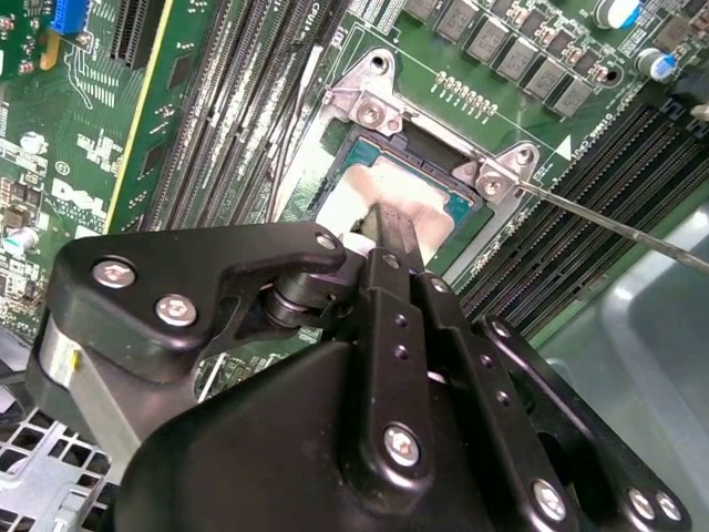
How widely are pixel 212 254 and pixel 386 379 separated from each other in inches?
1.65

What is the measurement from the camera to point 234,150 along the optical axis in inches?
5.83

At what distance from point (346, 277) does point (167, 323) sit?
54 millimetres

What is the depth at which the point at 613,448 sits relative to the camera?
0.090m

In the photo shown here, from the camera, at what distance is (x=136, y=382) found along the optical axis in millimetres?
68

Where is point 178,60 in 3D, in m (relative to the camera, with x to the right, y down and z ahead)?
(-0.047, -0.055, 0.117)

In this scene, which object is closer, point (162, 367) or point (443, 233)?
point (162, 367)

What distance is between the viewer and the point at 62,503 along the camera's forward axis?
0.221m

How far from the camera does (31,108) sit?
5.80 inches

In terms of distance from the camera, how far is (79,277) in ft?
0.217

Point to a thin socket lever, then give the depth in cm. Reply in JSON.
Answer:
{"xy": [620, 228], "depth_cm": 10.3}

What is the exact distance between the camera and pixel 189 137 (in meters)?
0.145

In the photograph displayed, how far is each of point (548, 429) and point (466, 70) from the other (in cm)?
10.2

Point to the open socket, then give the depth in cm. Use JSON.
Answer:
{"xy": [366, 111], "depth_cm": 13.6}

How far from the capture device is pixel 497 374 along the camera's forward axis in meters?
0.092

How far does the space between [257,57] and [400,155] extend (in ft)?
0.174

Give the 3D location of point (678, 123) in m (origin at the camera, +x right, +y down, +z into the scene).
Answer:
(0.095, -0.041, 0.126)

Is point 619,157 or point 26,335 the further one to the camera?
point 26,335

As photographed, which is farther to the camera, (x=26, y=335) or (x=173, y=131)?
(x=26, y=335)
